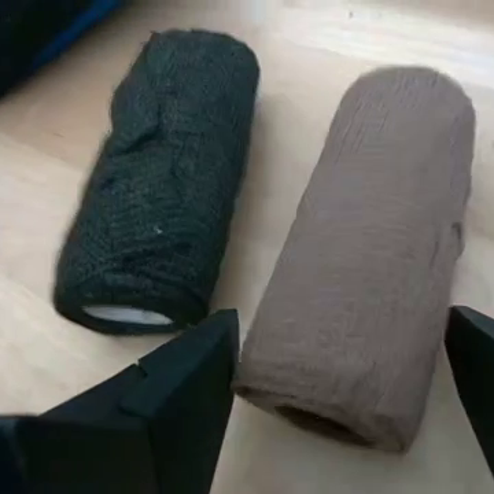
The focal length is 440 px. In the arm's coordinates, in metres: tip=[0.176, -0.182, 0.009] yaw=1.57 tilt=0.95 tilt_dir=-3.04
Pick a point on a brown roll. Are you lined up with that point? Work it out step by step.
Brown roll: pixel (365, 247)
Going straight down, the gripper lands at: (342, 323)
Offset right in the picture ≈ 0.007 m
Offset up in the picture ≈ 0.005 m
Picture right, in the arm's axes = (cos(yaw), sin(yaw)) = (cos(1.57), sin(1.57)) = (0.001, 1.000)
Picture up, in the arm's axes = (-sin(yaw), cos(yaw)) = (-1.000, 0.001)
Move = offset right · picture right + offset up · picture up = 0.007 · (0.001, 1.000) + 0.005 · (-1.000, 0.001) = (-0.005, 0.007) m
Target = tip + move = (0.176, -0.182) + (-0.005, 0.007) = (0.171, -0.175) m
Length of the move = √((-0.005)² + 0.007²) = 0.009 m
Lined up (within 0.02 m)? 0.009 < 0.02, so yes
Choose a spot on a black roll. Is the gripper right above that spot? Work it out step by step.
Black roll: pixel (162, 179)
Going straight down, the gripper lands at: (342, 323)
Offset right in the picture ≈ -0.044 m
Offset up in the picture ≈ 0.034 m
Picture right, in the arm's axes = (cos(yaw), sin(yaw)) = (cos(1.57), sin(1.57)) = (0.001, 1.000)
Picture up, in the arm's axes = (-sin(yaw), cos(yaw)) = (-1.000, 0.001)
Move = offset right · picture right + offset up · picture up = -0.044 · (0.001, 1.000) + 0.034 · (-1.000, 0.001) = (-0.034, -0.044) m
Target = tip + move = (0.176, -0.182) + (-0.034, -0.044) = (0.142, -0.226) m
Length of the move = √((-0.034)² + (-0.044)²) = 0.056 m
Lined up (within 0.02 m)? 0.056 ≥ 0.02, so no
